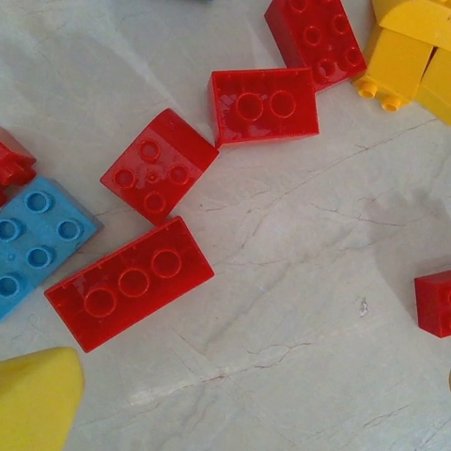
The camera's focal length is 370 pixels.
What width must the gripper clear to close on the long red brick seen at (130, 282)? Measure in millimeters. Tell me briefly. The breadth of the long red brick seen at (130, 282) is about 31 millimeters.
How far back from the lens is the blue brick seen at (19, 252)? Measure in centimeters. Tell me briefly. The blue brick seen at (19, 252) appears at a camera distance of 15 centimeters.
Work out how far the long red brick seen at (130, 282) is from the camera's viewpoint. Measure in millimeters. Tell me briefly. In camera coordinates, the long red brick seen at (130, 282) has a depth of 160 millimeters.
